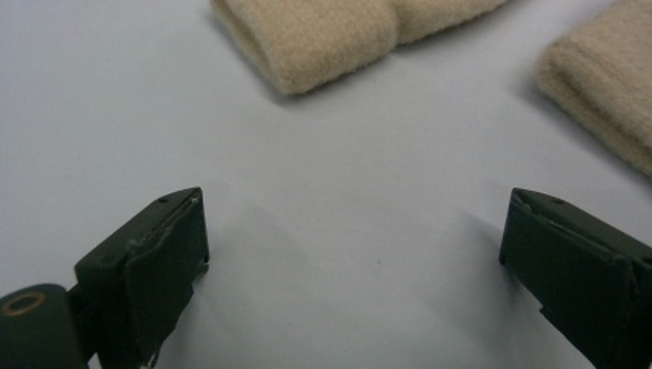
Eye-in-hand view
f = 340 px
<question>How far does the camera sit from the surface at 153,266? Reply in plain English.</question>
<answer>Seen from the camera, the surface at 153,266 lies at a depth of 6.1 cm.</answer>
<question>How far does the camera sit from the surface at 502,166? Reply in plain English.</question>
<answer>Seen from the camera, the surface at 502,166 lies at a depth of 11.4 cm.</answer>
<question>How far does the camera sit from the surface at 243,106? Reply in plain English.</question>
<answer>Seen from the camera, the surface at 243,106 lies at a depth of 12.6 cm.</answer>
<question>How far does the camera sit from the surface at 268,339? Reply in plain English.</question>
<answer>Seen from the camera, the surface at 268,339 lies at a depth of 8.9 cm.</answer>
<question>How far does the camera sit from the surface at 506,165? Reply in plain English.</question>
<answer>Seen from the camera, the surface at 506,165 lies at a depth of 11.5 cm.</answer>
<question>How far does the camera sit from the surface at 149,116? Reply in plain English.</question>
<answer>Seen from the camera, the surface at 149,116 lies at a depth of 12.3 cm.</answer>
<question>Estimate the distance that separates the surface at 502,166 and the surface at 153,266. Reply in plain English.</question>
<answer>The surface at 502,166 and the surface at 153,266 sit about 10.9 cm from each other.</answer>
